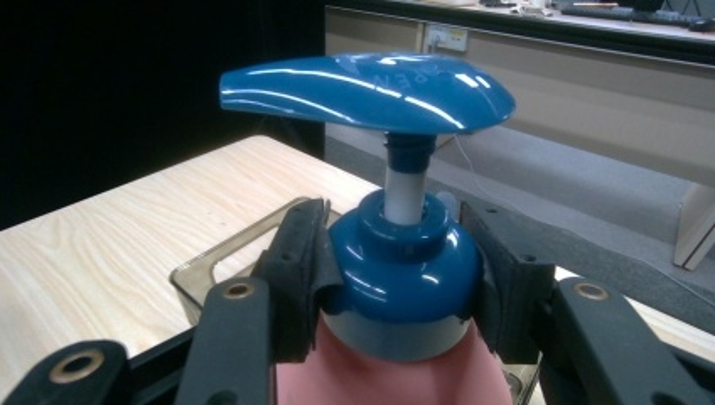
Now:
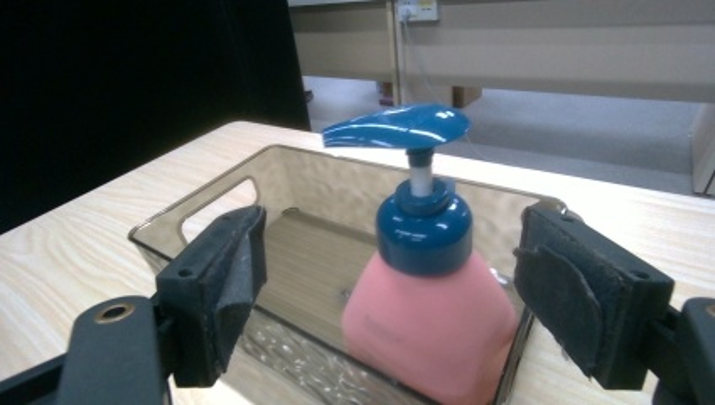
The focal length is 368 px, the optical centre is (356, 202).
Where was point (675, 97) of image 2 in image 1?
[673, 172]
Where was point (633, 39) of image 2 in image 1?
[645, 110]
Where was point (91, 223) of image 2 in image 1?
[116, 226]
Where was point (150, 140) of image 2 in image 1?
[167, 123]
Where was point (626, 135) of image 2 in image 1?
[621, 194]
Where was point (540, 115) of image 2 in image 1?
[544, 157]
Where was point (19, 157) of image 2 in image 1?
[41, 125]
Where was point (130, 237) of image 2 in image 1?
[171, 278]
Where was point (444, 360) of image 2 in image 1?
out of view
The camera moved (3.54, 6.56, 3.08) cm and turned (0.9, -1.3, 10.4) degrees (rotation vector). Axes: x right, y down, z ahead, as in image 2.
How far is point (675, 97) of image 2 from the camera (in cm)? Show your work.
Match in image 1: (673, 172)
Lens distortion: small
Without the rotation = (673, 172) rotated by (-0.9, 1.3, -10.4) degrees = (677, 119)
Parallax in y = 119 − 97 = 22 px
Pixels from centre = 119 − 202 = -83 px
Depth = (focal length × move down − pixels from centre × move ahead) ÷ parallax = (368 × 6.56 − (-83) × 3.08) ÷ 22 = (2414.08 − (-255.64)) ÷ 22 = 2669.72 ÷ 22 = 121.4 cm
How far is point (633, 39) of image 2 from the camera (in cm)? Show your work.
Match in image 1: (645, 110)
Lens distortion: small
Without the rotation = (645, 110) rotated by (-0.9, 1.3, -10.4) degrees = (636, 63)
Parallax in y = 63 − 39 = 24 px
Pixels from centre = 63 − 202 = -139 px
Depth = (focal length × move down − pixels from centre × move ahead) ÷ parallax = (368 × 6.56 − (-139) × 3.08) ÷ 24 = (2414.08 − (-428.12)) ÷ 24 = 2842.2 ÷ 24 = 118.4 cm
